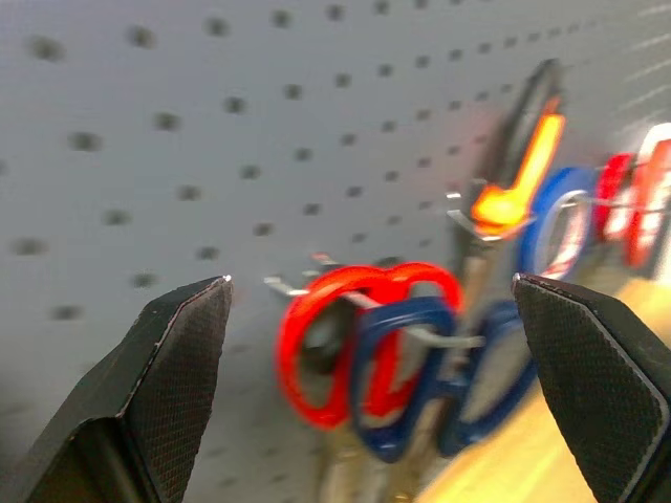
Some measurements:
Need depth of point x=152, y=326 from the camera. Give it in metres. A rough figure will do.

Roughly 0.07 m.

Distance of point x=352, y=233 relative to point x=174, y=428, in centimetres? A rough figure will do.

Roughly 13 cm.

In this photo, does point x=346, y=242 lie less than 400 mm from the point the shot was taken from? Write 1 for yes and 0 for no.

1

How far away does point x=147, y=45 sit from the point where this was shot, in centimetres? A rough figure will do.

Roughly 12 cm.

